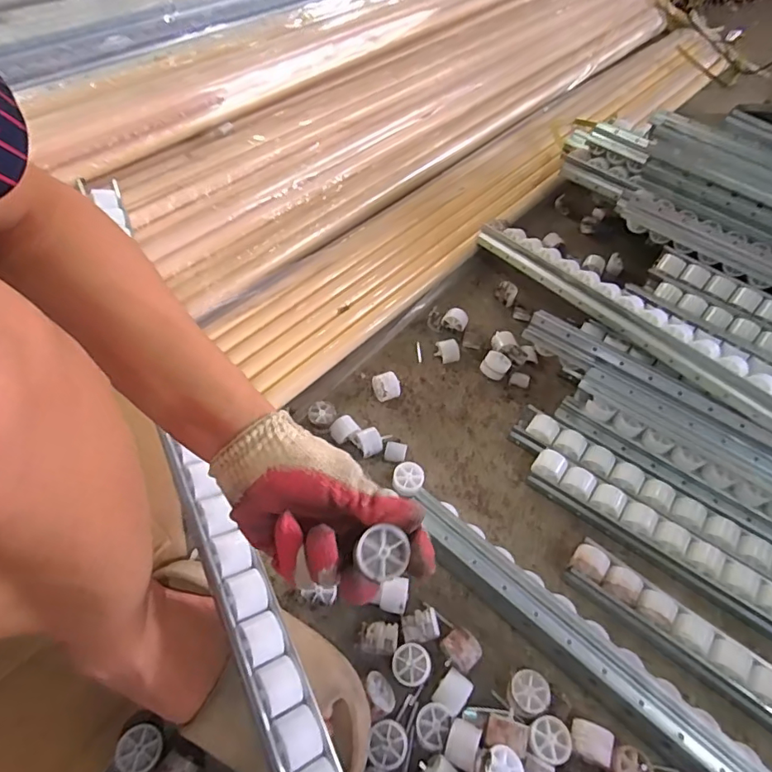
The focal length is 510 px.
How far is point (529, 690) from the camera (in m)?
0.46
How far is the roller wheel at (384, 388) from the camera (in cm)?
66.4
